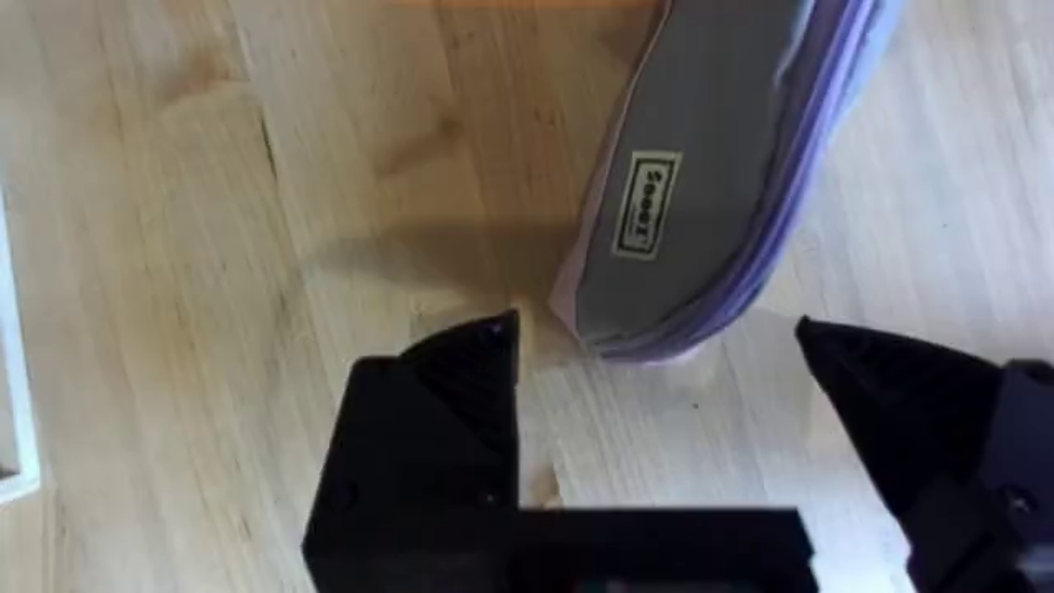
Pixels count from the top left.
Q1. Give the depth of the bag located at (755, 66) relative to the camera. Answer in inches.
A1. 7.6 inches

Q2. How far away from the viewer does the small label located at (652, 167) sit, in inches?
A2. 8.9 inches

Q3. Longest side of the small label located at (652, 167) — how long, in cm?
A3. 4.1 centimeters

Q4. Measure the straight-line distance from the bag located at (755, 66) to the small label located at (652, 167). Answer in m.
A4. 0.049 meters

